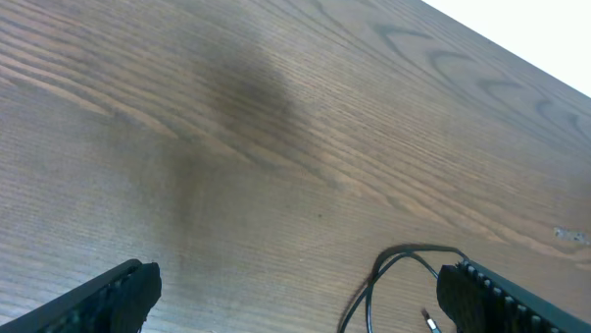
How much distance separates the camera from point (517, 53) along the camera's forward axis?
55.8cm

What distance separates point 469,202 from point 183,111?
0.376m

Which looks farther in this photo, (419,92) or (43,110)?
(419,92)

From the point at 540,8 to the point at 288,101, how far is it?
1.420ft

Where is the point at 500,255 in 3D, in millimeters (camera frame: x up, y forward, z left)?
(-120, 418, -275)

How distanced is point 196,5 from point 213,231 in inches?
9.69

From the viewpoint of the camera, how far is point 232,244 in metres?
0.299

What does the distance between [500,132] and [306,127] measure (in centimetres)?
33.1

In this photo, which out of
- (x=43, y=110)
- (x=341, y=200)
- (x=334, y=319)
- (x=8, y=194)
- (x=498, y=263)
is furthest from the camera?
(x=498, y=263)

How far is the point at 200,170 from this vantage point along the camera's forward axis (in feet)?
1.006

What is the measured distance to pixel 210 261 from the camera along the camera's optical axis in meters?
0.289

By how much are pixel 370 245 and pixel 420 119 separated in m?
0.192

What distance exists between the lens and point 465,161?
17.34 inches

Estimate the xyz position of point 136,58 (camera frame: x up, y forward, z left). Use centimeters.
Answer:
(10.5, 31.3, 15.5)

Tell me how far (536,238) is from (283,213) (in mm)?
390

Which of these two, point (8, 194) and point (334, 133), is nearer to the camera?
point (8, 194)

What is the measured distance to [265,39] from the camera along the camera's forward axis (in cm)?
37.3

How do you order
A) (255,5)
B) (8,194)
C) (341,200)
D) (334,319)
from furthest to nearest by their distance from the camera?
1. (255,5)
2. (341,200)
3. (334,319)
4. (8,194)

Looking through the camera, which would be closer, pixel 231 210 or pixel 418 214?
pixel 231 210

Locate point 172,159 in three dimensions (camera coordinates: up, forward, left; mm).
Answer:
(6, 300, 115)

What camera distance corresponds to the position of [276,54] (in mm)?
373

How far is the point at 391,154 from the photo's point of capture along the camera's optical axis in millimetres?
396

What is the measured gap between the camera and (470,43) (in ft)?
1.697
